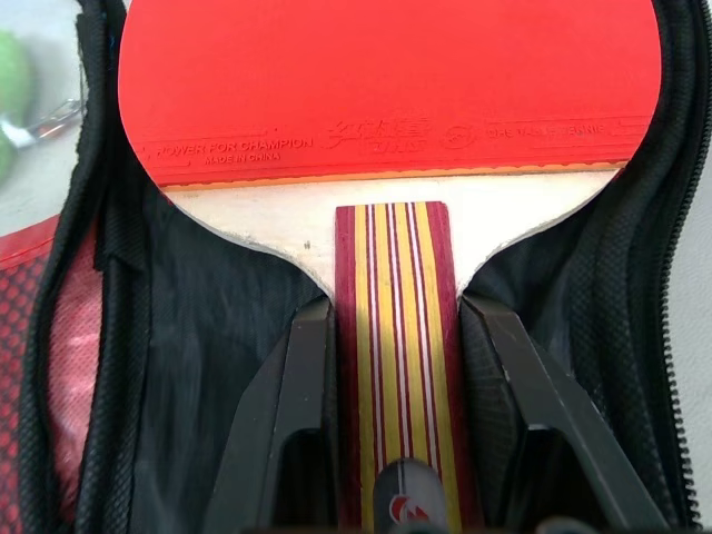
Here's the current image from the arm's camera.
distant one of the spot at pixel 184,292, the spot at pixel 443,503:
The spot at pixel 184,292.
the spot at pixel 237,296 depth estimate:
5 in.
measured depth of the spot at pixel 283,300:
4 in.
distance from camera to the spot at pixel 392,248:
4 in.
sensor-to-spot at pixel 254,187 distance:
4 in.
sensor-to-spot at pixel 463,338 distance:
3 in.
Euclidean the spot at pixel 392,248–the spot at pixel 237,296:
2 in.
